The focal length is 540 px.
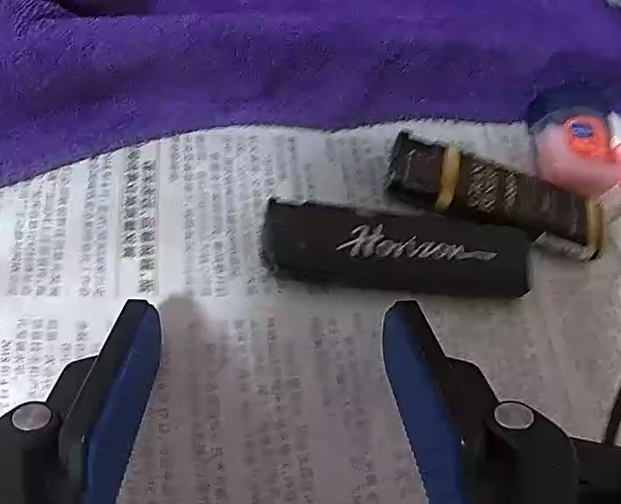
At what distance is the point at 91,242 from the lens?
0.445 ft

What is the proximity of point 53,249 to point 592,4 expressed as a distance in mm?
272

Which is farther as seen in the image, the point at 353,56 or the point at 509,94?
the point at 509,94

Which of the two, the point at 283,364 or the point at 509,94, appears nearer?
the point at 283,364

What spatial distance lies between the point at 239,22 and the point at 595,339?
0.479 feet

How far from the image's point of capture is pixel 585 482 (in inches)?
2.83

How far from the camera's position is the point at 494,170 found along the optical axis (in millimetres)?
163

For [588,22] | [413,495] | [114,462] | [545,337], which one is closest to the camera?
[114,462]

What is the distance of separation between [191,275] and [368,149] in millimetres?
70

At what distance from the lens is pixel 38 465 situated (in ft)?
0.225

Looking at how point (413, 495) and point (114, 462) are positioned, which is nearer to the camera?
point (114, 462)

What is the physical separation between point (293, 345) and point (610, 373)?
10.4cm

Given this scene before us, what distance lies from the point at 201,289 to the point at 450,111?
3.98 inches

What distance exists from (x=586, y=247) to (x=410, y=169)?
0.218 ft

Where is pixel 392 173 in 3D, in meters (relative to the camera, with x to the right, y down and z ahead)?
(0.024, -0.023, 0.157)

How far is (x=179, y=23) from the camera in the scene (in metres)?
0.125

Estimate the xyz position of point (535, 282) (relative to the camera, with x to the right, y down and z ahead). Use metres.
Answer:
(0.072, 0.011, 0.161)

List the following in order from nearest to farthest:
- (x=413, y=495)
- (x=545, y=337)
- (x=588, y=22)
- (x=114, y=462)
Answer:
(x=114, y=462)
(x=413, y=495)
(x=545, y=337)
(x=588, y=22)

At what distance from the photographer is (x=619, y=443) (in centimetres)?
14.1

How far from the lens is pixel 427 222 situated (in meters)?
0.149

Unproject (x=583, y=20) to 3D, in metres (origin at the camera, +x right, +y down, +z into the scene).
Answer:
(0.138, -0.109, 0.223)

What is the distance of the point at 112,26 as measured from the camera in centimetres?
12.0

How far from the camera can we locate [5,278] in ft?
0.410
